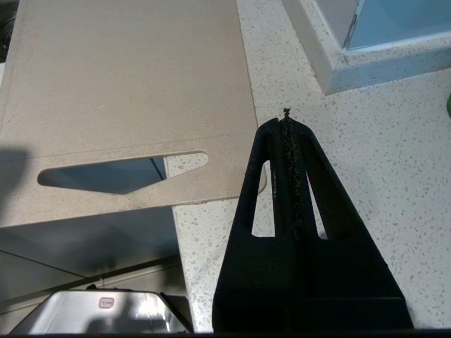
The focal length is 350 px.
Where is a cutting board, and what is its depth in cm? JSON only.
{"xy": [126, 87], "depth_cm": 35.5}
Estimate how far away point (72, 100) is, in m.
0.347
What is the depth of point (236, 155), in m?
0.322
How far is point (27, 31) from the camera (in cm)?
38.8
